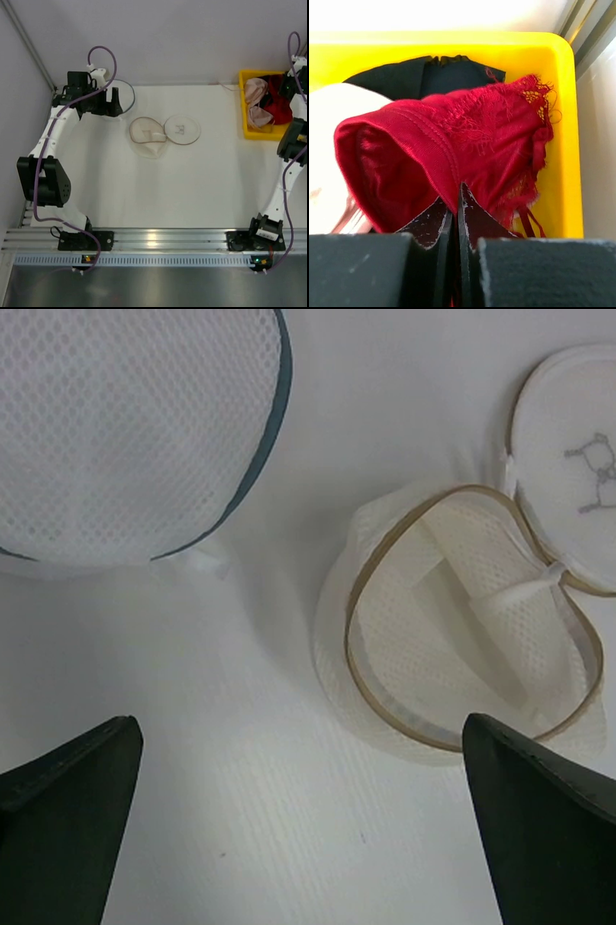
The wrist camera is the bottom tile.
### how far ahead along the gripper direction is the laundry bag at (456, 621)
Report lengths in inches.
5.7

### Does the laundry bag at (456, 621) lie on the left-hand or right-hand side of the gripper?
right

